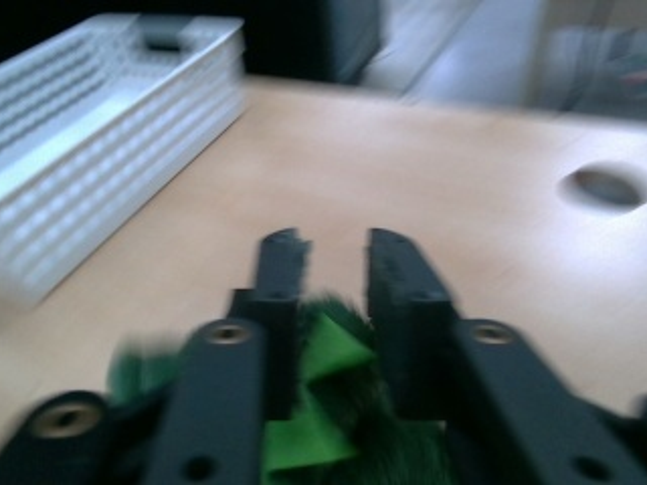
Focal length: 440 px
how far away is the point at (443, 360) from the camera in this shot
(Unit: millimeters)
75 mm.
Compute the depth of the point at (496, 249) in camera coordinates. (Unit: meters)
0.294 m.
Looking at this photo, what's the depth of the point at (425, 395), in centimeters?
7.8 cm.
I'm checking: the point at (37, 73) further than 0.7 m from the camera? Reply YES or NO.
NO.
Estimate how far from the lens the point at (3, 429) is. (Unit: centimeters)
23.9 cm.
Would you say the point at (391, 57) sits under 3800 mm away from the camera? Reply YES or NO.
YES.
